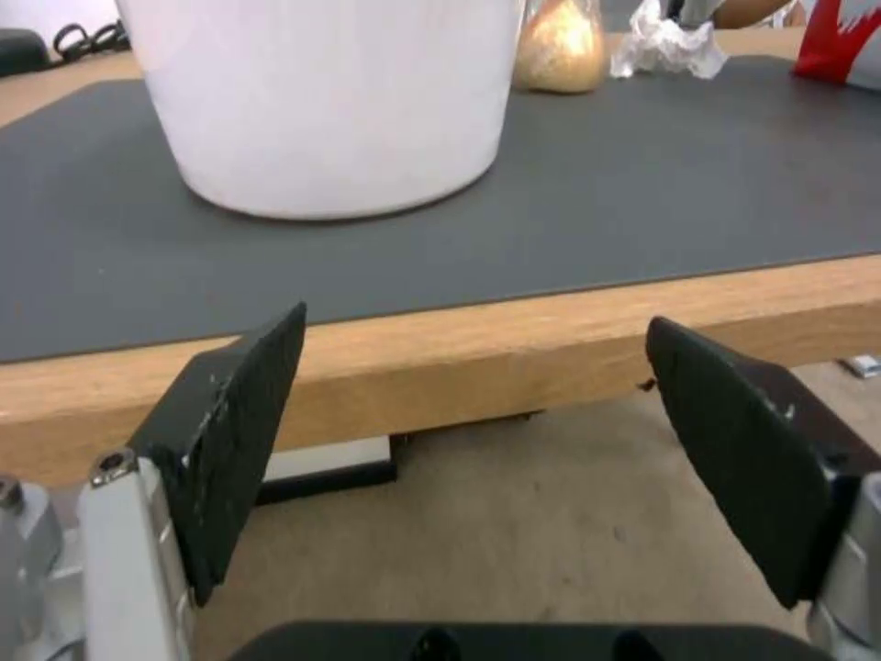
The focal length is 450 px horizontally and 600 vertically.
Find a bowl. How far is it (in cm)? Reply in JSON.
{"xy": [331, 100], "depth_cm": 17.7}
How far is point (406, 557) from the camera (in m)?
0.969
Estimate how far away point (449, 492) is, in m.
1.091
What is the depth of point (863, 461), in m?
0.072
